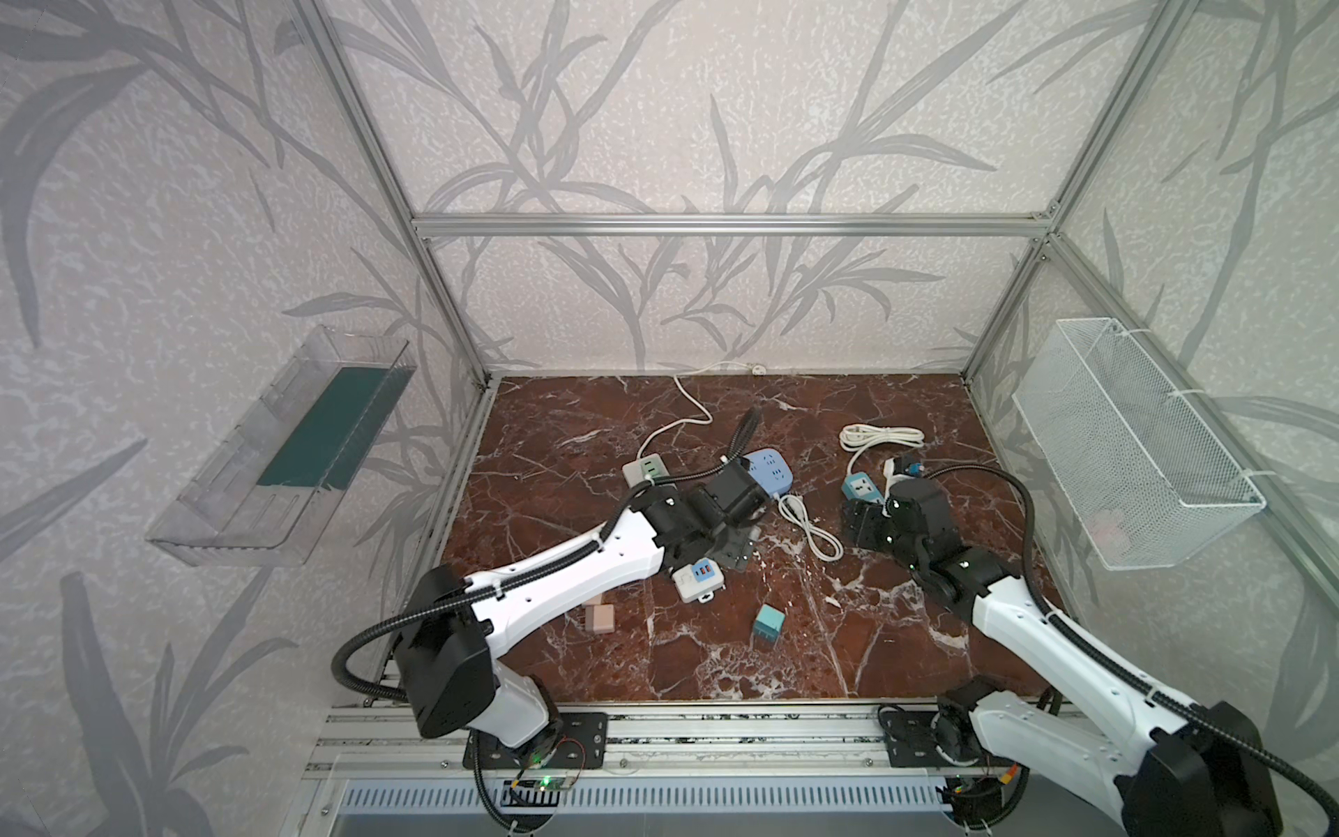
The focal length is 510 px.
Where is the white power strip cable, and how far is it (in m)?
(683, 423), 1.150 m
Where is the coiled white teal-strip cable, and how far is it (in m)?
(856, 437), 1.099 m
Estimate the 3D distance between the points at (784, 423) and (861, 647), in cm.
48.7
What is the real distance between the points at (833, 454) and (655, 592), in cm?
47.3
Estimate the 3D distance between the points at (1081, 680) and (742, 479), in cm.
37.0
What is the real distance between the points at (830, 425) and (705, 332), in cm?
36.0
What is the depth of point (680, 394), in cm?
118.2
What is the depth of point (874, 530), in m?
0.755
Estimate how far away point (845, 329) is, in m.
1.205
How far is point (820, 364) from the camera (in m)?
1.291
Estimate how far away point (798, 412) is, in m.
1.181
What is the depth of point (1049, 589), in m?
0.916
